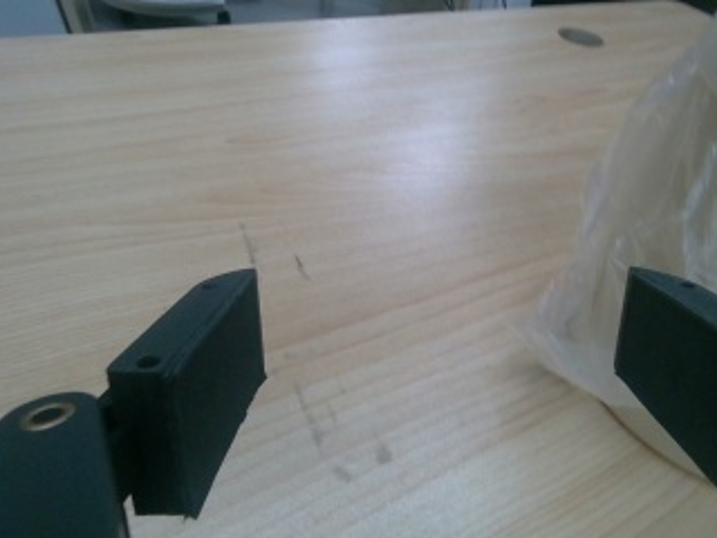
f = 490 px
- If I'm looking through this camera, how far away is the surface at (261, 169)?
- Estimated at 297 mm.
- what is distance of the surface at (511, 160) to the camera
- It's 326 mm away.
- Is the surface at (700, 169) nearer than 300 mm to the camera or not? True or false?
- true
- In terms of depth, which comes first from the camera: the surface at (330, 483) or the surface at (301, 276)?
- The surface at (330, 483) is nearer the lens.
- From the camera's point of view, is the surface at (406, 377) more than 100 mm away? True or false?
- true
